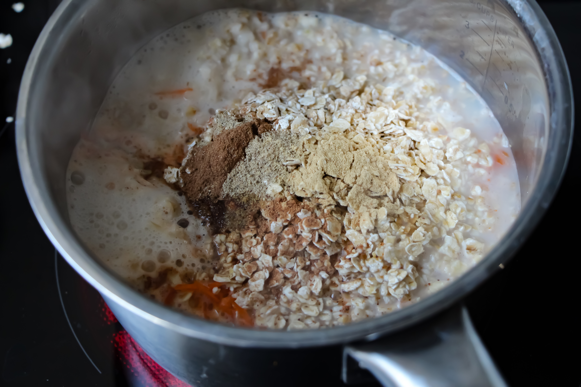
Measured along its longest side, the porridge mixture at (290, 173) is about 15.0 cm.
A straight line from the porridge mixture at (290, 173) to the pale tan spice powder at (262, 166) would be 1.0 cm long.
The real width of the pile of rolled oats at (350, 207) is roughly 9.0 cm.
